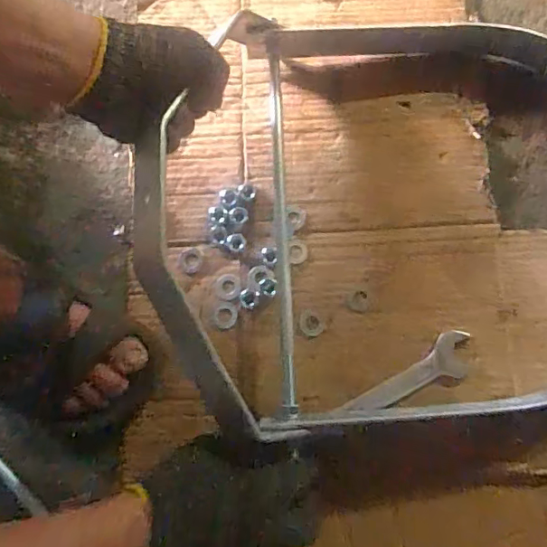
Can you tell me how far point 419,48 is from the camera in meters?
0.503

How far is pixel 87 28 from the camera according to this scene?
335mm

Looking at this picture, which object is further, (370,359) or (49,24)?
(370,359)

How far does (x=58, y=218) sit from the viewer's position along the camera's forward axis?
54.8 centimetres

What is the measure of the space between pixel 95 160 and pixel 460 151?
39.2cm

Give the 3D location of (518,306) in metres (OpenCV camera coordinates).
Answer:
(0.242, 0.031, 0.490)

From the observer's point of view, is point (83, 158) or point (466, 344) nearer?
point (466, 344)

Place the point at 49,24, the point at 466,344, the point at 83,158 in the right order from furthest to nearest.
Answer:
the point at 83,158 > the point at 466,344 > the point at 49,24

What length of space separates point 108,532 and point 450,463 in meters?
0.290

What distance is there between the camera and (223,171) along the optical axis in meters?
0.527

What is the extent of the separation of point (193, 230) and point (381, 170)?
0.674ft

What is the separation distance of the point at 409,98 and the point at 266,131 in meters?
0.159

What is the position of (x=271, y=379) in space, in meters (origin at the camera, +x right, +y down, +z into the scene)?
(0.000, 0.096, 0.489)

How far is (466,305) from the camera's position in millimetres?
495

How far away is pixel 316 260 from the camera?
509mm

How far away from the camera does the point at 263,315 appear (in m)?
0.507

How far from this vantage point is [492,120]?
518 mm

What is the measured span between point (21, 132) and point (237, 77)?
0.246 m

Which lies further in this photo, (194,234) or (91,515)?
(194,234)

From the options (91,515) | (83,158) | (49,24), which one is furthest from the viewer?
(83,158)

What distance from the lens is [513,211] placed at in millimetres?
510

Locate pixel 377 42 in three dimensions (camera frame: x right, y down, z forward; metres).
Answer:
(0.107, -0.237, 0.489)

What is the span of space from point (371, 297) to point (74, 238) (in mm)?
312
